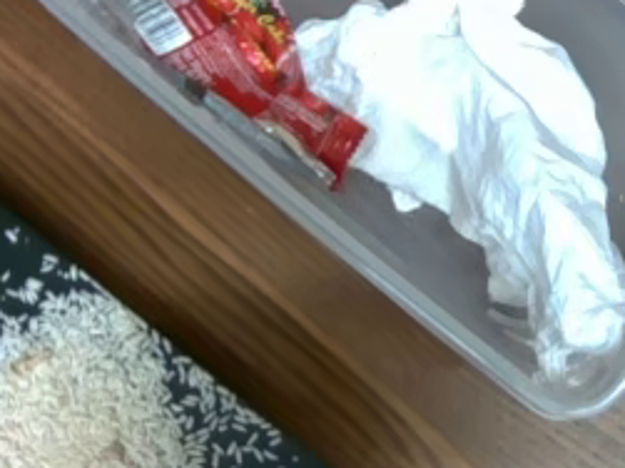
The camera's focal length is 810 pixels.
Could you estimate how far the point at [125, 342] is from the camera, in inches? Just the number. 14.9
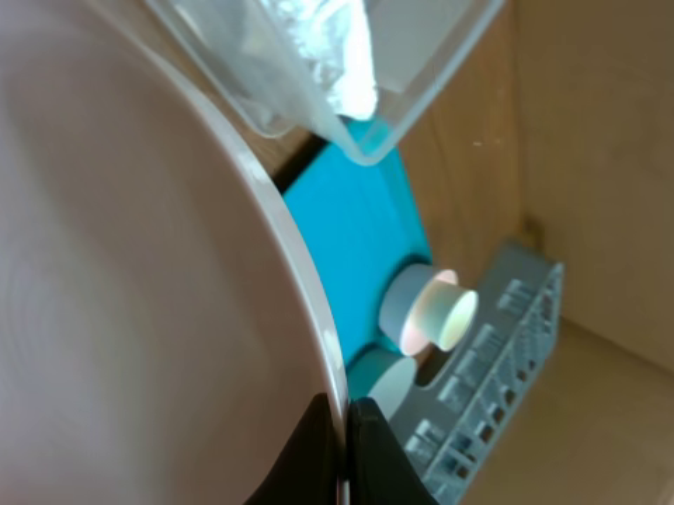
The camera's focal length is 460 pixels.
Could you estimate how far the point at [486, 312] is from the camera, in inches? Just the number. 30.8
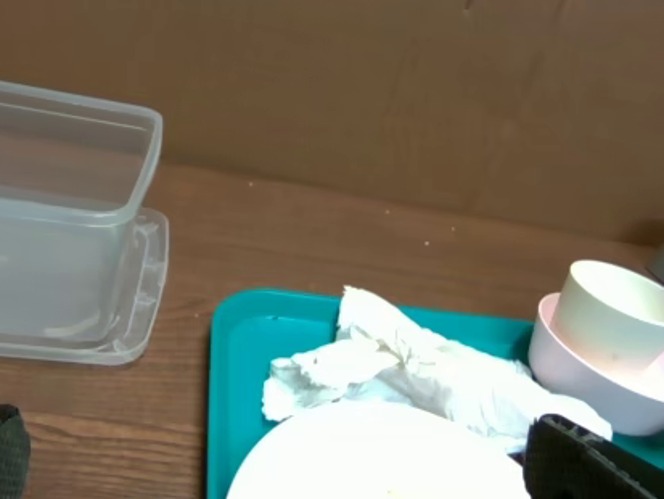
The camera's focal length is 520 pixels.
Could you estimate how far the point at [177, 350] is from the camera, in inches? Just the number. 13.3
